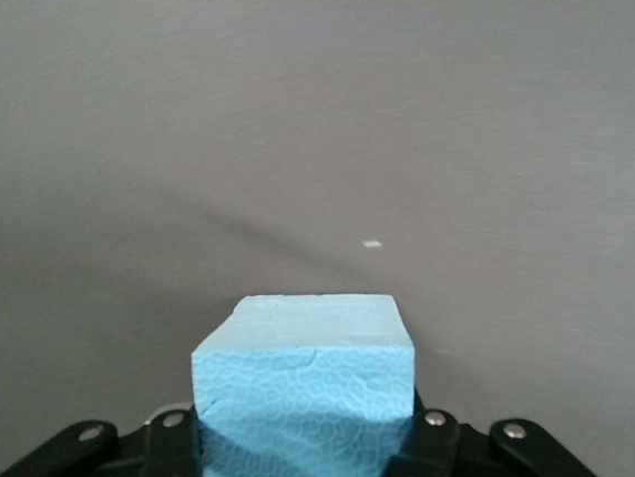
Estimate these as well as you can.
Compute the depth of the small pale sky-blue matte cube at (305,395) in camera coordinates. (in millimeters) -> 116 mm
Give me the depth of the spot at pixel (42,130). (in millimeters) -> 172 mm
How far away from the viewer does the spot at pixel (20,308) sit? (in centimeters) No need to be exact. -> 18 cm
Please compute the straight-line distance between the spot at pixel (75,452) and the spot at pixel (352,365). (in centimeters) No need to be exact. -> 7 cm
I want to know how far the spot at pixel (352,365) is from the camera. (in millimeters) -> 114 mm
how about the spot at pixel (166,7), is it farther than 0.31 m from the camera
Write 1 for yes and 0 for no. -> 0
